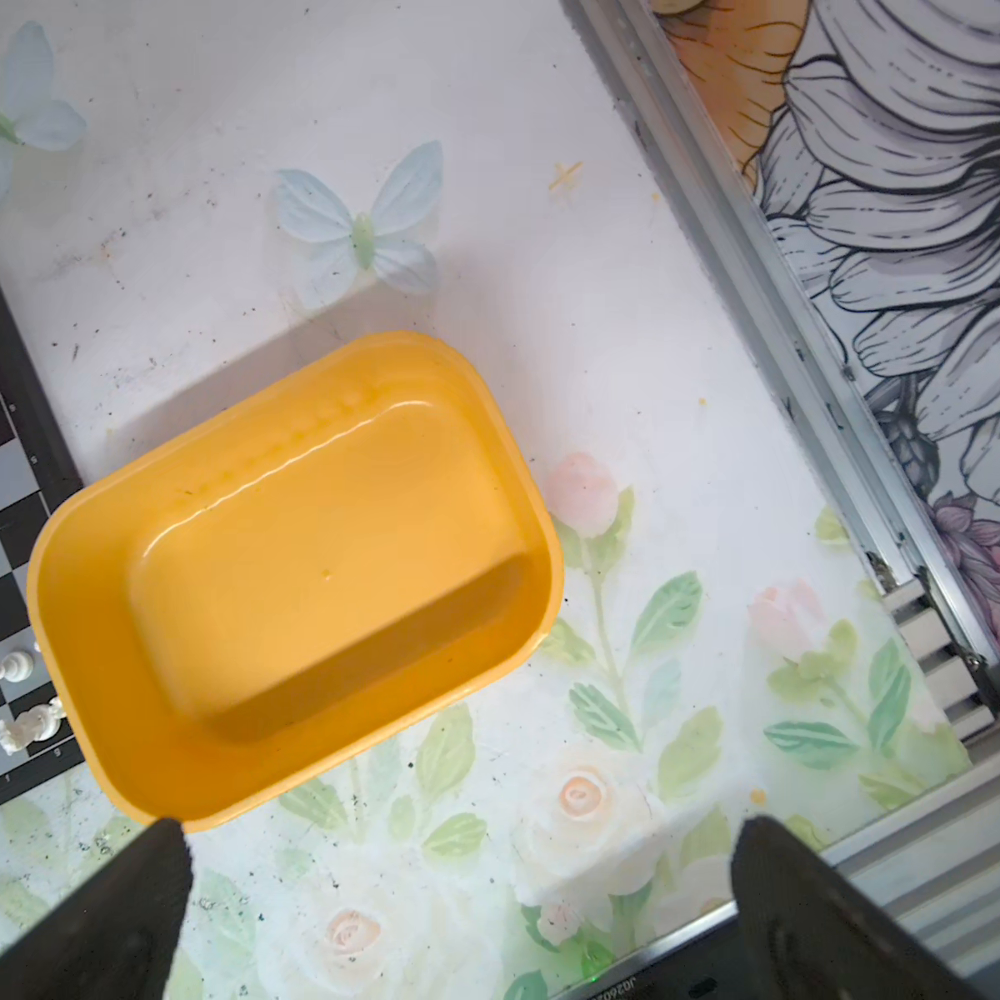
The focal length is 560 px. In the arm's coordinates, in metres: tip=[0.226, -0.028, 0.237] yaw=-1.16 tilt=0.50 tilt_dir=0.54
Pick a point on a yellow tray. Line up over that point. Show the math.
Yellow tray: at (307, 574)
Where the gripper would land: (485, 637)
Offset right in the image ≈ -0.104 m
Offset up in the image ≈ 0.032 m
Image right, in the arm's axes = (cos(yaw), sin(yaw)) = (cos(-1.16), sin(-1.16)) = (0.399, -0.917)
Image up, in the arm's axes = (-sin(yaw), cos(yaw)) = (0.917, 0.399)
Move = offset right * image right + offset up * image up = -0.104 * (0.399, -0.917) + 0.032 * (0.917, 0.399) = (-0.012, 0.108) m
New position = tip + move = (0.226, -0.028) + (-0.012, 0.108) = (0.214, 0.080) m
Distance to move = sqrt((-0.012)^2 + 0.108^2) = 0.109 m
Lined up before moving (within 0.02 m)? 0.109 >= 0.02, so no
